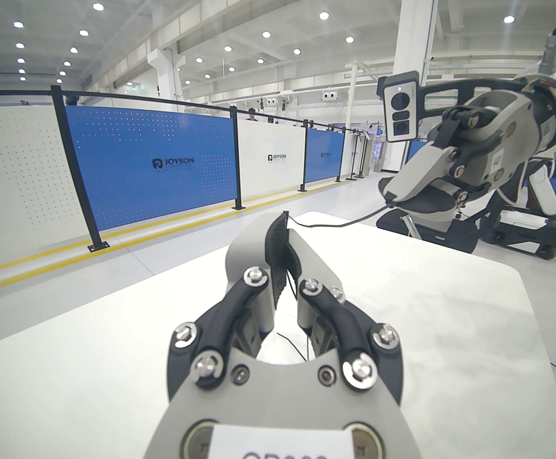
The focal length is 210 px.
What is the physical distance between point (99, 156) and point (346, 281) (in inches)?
74.69

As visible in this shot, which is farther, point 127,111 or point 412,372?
point 127,111

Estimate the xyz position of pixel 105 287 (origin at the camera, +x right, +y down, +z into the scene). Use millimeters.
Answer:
(-1068, 347, 1199)

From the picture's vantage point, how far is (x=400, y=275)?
425mm

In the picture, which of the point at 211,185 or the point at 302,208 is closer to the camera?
the point at 211,185

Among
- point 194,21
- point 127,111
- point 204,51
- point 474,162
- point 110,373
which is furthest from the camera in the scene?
point 204,51

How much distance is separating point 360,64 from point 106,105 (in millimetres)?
4850

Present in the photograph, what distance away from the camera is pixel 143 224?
1934mm

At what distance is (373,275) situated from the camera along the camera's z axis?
422mm

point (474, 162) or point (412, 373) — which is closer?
point (474, 162)

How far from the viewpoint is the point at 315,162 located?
3.727 m

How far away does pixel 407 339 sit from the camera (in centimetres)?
28.5

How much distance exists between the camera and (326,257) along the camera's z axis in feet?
1.565

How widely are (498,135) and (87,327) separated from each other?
523 millimetres

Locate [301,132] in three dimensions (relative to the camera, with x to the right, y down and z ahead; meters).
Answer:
(0.299, -1.530, 3.246)

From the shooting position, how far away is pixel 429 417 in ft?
0.638

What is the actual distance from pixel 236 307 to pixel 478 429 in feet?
0.960

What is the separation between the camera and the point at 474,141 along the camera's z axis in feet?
0.531

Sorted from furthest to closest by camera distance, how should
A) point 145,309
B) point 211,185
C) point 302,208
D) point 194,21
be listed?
1. point 194,21
2. point 302,208
3. point 211,185
4. point 145,309

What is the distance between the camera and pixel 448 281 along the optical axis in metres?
0.405

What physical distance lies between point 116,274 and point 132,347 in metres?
1.401

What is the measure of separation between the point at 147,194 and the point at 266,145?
1618 millimetres

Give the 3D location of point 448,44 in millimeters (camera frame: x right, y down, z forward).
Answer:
(3522, -3960, 3956)
